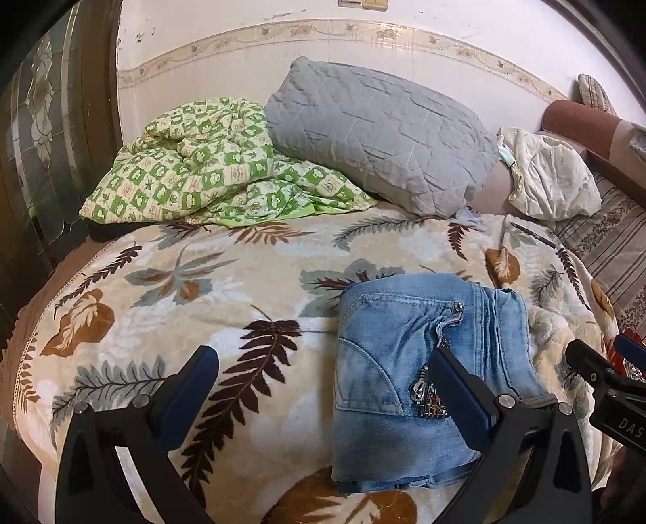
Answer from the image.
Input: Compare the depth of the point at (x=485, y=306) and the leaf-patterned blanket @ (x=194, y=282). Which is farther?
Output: the leaf-patterned blanket @ (x=194, y=282)
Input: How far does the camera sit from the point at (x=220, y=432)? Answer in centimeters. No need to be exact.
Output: 17 centimeters
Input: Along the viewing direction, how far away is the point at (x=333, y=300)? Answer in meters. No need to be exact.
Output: 0.31 meters
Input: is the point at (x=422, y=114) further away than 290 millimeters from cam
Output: yes
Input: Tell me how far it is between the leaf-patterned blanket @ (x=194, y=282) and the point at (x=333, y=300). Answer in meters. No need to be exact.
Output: 0.20 meters
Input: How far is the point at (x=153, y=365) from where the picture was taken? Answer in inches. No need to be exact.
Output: 8 inches
